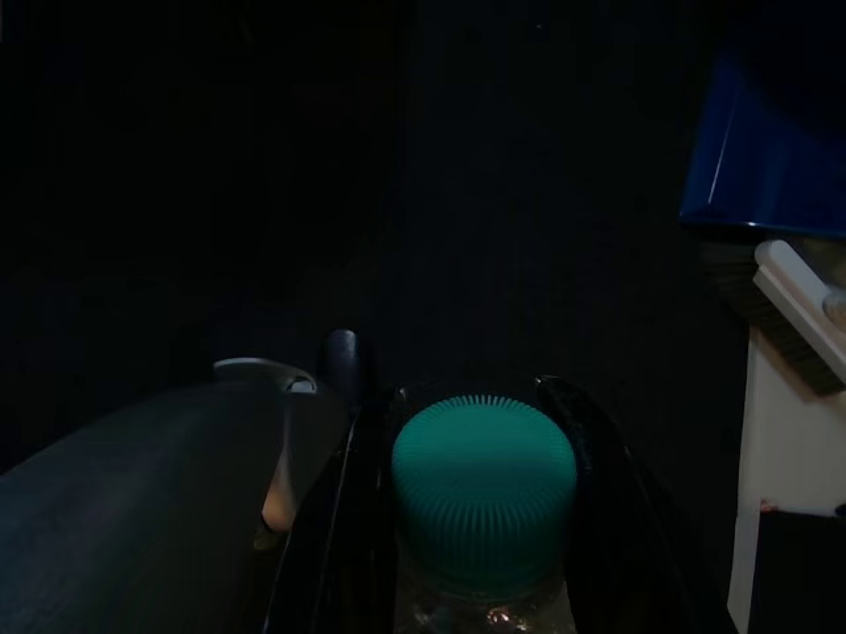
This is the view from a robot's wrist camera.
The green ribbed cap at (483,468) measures 2.4 cm across.
